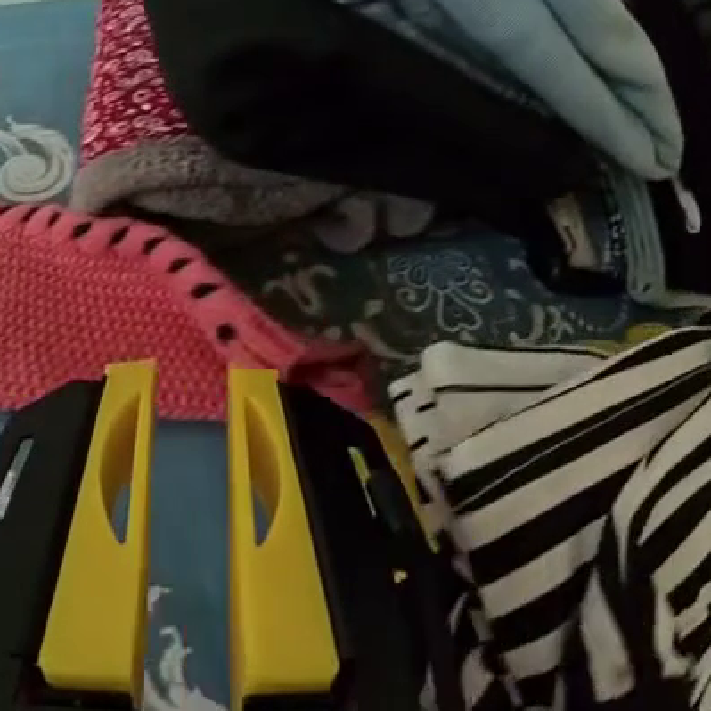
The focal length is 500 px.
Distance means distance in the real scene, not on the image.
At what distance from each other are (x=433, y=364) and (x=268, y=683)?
0.514 ft

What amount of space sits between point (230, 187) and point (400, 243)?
0.156m

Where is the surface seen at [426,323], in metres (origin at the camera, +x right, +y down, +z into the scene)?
(0.050, -0.022, 0.350)

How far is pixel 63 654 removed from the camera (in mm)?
50

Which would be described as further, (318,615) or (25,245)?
(25,245)

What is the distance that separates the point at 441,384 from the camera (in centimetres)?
19.6

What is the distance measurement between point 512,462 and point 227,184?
20.2cm

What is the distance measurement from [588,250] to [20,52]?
0.547m

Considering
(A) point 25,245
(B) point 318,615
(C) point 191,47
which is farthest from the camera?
(A) point 25,245

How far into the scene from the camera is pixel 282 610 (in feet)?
0.216

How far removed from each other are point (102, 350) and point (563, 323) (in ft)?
1.130

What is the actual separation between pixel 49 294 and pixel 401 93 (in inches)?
8.41

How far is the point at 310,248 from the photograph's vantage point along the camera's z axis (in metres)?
0.344

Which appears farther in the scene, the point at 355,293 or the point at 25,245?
the point at 355,293

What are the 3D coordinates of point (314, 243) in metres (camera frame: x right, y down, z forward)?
(-0.026, -0.077, 0.343)

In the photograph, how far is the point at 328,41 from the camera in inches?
7.49

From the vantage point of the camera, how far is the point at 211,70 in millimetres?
186

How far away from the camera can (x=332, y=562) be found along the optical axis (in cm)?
7.4

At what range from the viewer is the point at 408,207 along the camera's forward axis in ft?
1.039

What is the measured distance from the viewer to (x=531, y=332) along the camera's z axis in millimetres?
381

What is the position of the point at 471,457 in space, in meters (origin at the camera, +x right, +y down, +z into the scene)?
(0.031, 0.026, 0.132)

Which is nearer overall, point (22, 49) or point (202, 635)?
point (202, 635)

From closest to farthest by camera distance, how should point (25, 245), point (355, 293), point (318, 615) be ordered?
point (318, 615) < point (25, 245) < point (355, 293)
